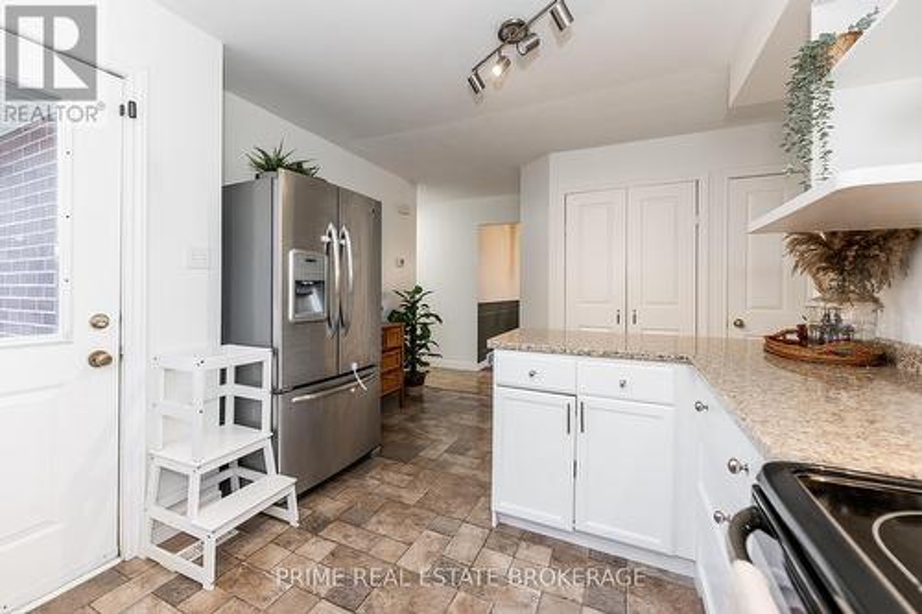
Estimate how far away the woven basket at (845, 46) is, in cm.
121.1
